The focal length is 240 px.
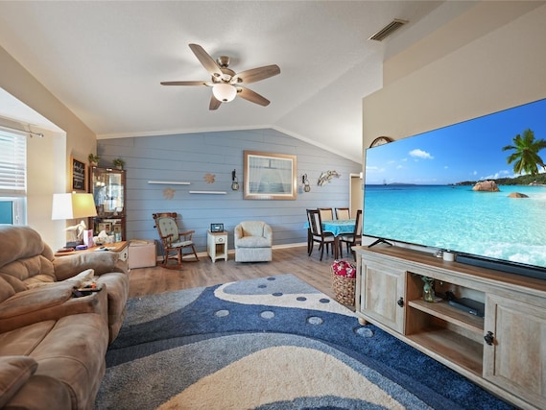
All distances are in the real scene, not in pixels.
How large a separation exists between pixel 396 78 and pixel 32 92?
3712mm

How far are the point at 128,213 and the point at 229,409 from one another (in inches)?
162

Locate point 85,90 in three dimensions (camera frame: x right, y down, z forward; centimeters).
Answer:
(-215, -131, 266)

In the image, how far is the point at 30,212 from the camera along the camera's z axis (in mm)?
2658

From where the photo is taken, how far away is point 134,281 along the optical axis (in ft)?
11.1

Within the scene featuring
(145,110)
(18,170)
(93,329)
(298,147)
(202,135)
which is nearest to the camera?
(93,329)

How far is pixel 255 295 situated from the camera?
2931 millimetres

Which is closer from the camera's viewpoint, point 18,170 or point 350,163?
point 18,170

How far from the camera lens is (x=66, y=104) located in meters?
2.92

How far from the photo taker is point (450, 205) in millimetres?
1812

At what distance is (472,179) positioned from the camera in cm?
169

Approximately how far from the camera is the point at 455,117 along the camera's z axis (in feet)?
6.71

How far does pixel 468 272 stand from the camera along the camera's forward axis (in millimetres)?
1518

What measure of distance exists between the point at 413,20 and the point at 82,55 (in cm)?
307

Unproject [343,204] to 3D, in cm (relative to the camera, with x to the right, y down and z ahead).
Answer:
(199, -3, 682)

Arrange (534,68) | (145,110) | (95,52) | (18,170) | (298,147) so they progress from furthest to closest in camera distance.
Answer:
(298,147) → (145,110) → (18,170) → (95,52) → (534,68)

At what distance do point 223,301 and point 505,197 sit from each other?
8.74ft

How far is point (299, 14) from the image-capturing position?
211 centimetres

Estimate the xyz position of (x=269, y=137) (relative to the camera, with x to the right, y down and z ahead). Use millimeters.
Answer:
(-103, -1611, 5683)

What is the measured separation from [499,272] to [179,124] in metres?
4.71

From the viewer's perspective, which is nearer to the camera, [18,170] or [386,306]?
[386,306]

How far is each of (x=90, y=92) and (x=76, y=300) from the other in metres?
2.49

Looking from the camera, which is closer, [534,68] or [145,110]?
[534,68]
